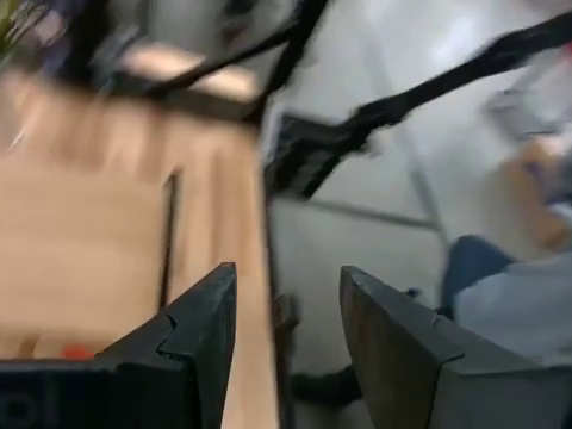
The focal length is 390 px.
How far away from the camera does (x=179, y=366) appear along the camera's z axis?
2.18 inches

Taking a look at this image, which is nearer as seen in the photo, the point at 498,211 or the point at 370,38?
the point at 498,211

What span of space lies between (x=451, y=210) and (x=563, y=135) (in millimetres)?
1664

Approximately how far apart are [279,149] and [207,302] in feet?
2.67

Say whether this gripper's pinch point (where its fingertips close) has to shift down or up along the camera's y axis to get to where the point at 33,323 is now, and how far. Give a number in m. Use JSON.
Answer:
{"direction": "down", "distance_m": 0.079}

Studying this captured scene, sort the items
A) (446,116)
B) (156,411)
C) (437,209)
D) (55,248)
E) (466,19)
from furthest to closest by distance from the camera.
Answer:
(466,19) > (446,116) > (437,209) > (55,248) > (156,411)

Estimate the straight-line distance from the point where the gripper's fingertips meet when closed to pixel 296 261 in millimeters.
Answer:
1841

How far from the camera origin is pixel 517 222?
279.3 centimetres

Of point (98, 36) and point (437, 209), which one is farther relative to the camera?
point (437, 209)

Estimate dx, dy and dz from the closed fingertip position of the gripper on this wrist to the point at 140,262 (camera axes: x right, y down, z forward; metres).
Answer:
(-0.161, 0.033, 0.299)

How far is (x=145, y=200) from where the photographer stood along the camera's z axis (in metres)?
0.46

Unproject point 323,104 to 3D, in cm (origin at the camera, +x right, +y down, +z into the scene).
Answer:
(25.0, -75.3, 267.3)

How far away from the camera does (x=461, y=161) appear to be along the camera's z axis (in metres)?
2.98

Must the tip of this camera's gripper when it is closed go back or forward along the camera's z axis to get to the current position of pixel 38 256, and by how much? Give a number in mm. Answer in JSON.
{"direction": "forward", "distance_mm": 255}

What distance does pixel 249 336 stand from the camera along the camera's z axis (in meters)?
0.57

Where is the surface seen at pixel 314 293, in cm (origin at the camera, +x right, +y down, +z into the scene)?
(12.9, 38.0, 186.5)

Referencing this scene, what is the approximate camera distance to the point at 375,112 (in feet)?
2.92

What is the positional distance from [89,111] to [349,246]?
5.481 ft

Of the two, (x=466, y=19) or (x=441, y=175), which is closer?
(x=441, y=175)

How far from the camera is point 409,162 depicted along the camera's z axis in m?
2.85

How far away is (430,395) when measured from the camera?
0.06m

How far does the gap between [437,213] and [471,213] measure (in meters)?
0.26

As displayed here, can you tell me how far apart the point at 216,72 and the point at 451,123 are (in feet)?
9.66

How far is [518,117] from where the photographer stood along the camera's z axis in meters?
3.68

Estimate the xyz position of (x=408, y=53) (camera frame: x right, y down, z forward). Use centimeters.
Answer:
(106.4, -141.8, 347.2)

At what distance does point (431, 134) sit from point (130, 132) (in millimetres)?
2770

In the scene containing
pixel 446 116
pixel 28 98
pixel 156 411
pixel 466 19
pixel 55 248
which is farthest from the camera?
pixel 466 19
